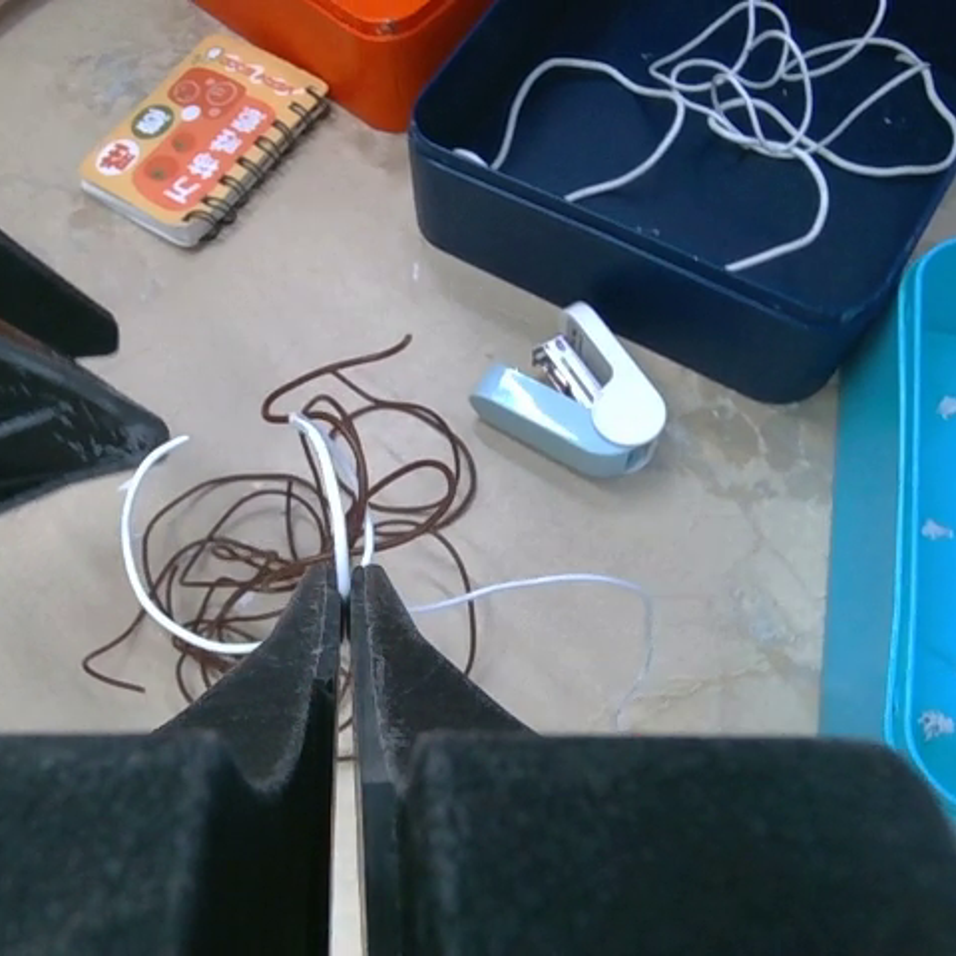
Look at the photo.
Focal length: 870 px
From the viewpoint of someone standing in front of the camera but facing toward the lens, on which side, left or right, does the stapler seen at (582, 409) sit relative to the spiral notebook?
left
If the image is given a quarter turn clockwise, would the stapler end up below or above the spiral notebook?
below
